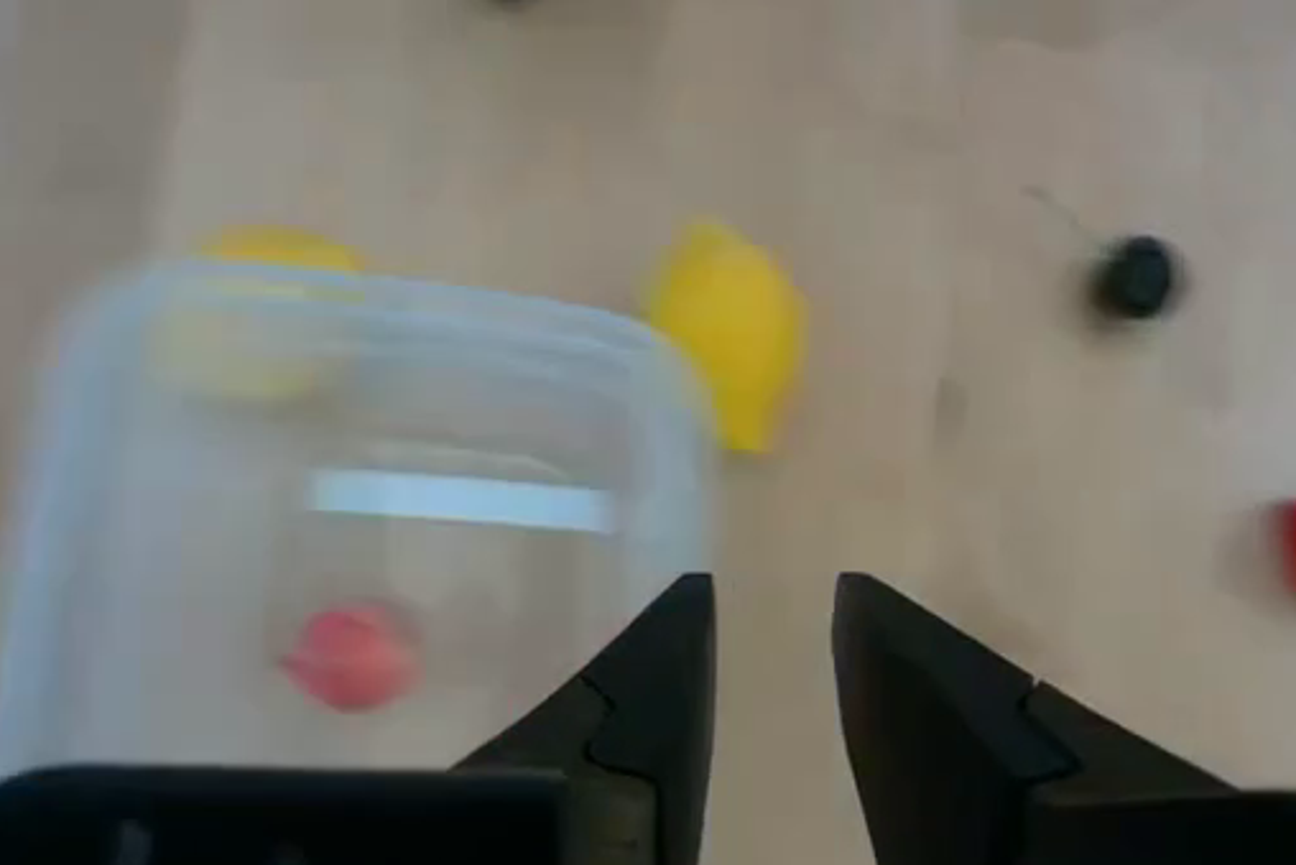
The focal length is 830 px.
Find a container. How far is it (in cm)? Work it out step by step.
Location: (332, 437)
Opposite edges: (11, 533), (702, 492)
Size in the image = sqrt((702 - 11)**2 + (533 - 492)**2) = 692 px
True size ~ 18.3 cm
Depth = focal length * true size / size in the image = 830 * 18.3 / 692 = 21.9 cm
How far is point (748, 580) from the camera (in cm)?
23.7
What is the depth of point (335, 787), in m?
0.04
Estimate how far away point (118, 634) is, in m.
0.21
